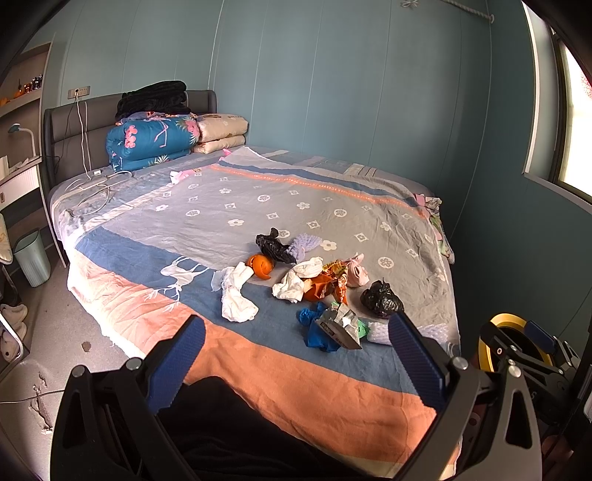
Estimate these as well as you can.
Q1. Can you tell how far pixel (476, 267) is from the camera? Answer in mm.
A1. 987 mm

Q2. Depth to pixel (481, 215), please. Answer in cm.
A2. 106.5 cm

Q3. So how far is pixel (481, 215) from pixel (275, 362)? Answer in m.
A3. 1.476 m

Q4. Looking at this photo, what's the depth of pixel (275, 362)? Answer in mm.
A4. 300 mm

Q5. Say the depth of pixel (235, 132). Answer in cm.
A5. 182.3 cm

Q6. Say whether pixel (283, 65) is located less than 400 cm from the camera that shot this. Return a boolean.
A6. true

